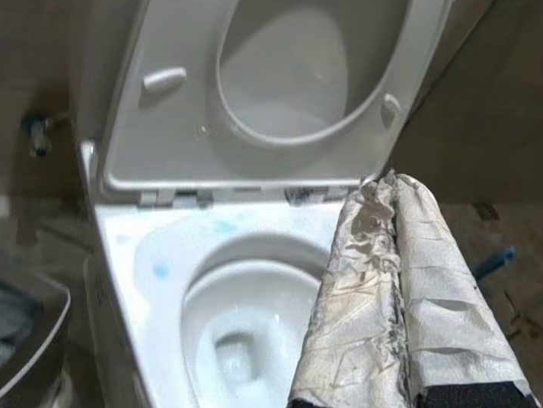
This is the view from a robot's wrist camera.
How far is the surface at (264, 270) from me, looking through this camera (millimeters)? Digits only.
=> 731
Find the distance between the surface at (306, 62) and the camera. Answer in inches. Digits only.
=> 24.2
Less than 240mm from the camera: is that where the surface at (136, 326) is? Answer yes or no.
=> no
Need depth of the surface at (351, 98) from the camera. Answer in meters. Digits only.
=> 0.676
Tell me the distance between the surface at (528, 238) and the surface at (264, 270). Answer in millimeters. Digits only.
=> 483
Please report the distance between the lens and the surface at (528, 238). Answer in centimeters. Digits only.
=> 83.6
